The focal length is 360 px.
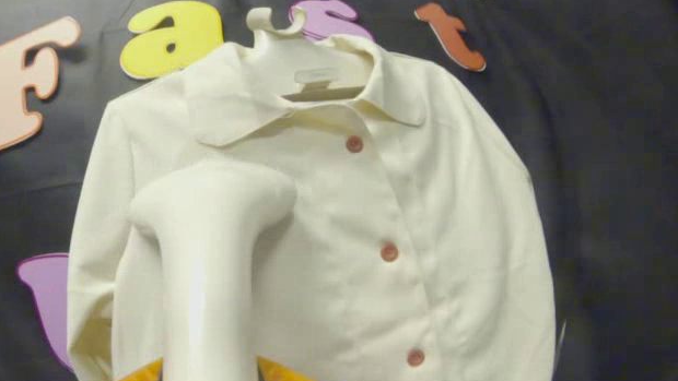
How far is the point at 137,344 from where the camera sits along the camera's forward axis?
0.18 meters

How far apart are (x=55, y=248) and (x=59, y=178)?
0.15m

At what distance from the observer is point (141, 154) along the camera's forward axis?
240 millimetres

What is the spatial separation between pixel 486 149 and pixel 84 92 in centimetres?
69.3

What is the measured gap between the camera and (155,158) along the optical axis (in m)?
0.24

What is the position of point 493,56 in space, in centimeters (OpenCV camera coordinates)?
(53.9, -47.8, 100.5)

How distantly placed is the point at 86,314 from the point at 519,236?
14.99 inches

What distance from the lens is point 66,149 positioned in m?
0.51

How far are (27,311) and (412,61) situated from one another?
2.508 ft

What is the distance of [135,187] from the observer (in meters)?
0.23

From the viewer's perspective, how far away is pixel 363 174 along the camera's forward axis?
28.7cm

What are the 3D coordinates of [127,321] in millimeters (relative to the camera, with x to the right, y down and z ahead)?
(-127, 96, 181)

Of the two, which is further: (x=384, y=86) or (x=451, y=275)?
(x=384, y=86)

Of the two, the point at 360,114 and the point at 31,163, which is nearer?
the point at 360,114

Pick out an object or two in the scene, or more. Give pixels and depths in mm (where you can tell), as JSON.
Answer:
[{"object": "hanger", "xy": [264, 38]}, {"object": "white garment steamer", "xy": [207, 326], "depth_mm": 109}, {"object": "cream shirt", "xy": [404, 239], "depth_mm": 277}]

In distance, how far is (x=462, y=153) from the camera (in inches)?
13.55

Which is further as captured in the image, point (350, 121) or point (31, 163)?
point (31, 163)

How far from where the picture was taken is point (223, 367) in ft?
0.33
